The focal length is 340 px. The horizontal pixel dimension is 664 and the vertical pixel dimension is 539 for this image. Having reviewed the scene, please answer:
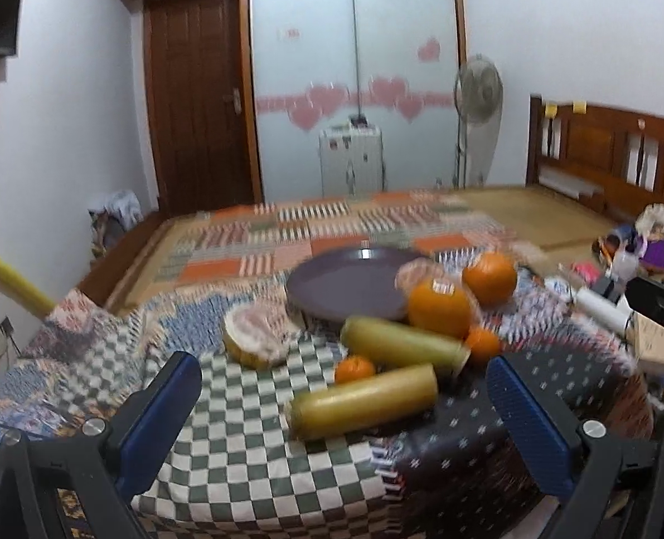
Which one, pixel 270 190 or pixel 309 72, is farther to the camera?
pixel 270 190

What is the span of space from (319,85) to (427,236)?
4.964ft

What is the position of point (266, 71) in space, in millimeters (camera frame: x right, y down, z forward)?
(-435, -1280, 1932)

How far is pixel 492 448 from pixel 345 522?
11.9cm

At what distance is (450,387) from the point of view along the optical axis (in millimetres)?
264

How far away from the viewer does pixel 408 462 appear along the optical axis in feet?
0.673

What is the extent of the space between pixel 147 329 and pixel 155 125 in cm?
274.9

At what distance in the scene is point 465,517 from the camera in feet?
0.737

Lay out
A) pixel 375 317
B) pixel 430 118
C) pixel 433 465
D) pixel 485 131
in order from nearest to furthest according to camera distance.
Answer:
1. pixel 433 465
2. pixel 375 317
3. pixel 485 131
4. pixel 430 118

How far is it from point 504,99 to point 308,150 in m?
1.337

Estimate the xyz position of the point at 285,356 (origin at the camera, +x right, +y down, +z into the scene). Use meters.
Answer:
(-0.044, 0.082, 0.315)

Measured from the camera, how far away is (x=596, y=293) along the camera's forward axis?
0.580m

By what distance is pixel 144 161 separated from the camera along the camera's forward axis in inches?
99.72

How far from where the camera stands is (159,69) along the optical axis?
2230 mm

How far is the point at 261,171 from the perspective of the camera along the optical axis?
221.0cm

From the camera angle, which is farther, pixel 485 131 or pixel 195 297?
pixel 485 131

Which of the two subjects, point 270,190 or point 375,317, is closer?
point 375,317

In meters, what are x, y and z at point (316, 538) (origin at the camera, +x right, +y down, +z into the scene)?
(-0.014, 0.205, 0.201)

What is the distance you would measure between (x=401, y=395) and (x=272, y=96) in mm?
2205

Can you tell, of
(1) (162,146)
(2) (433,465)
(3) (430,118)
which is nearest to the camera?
(2) (433,465)

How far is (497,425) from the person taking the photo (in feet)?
0.713

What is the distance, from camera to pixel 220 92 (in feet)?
7.929

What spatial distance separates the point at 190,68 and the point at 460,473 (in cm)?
302.0
